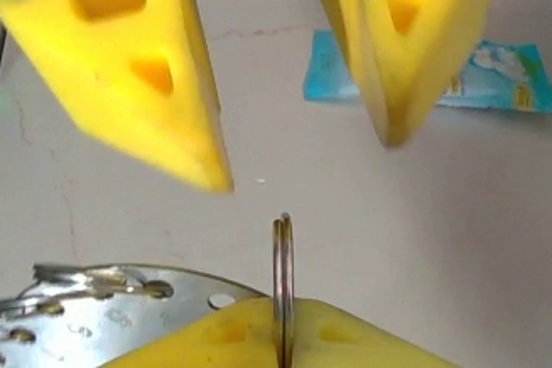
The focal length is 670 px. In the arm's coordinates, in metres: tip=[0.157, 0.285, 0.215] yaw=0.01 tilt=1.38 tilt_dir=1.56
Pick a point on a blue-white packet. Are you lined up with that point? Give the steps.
Blue-white packet: pixel (505, 76)
Where the gripper would land, going straight down: (284, 334)
Gap right in the image ≈ 0.179 m
Gap up in the image ≈ 0.332 m
Image right, in the arm's axes = (cos(yaw), sin(yaw)) = (cos(0.01), sin(0.01)) = (1.000, 0.010)
Image up, in the arm's axes = (-sin(yaw), cos(yaw)) = (-0.010, 1.000)
Move = gap right × image right + gap up × image up = 0.179 × (1.000, 0.010) + 0.332 × (-0.010, 1.000) = (0.176, 0.334) m
Goal = tip + move = (0.157, 0.285) + (0.176, 0.334) = (0.333, 0.619) m
Length of the move = √(0.176² + 0.334²) = 0.378 m
Lined up (within 0.02 m)? 0.378 ≥ 0.02, so no
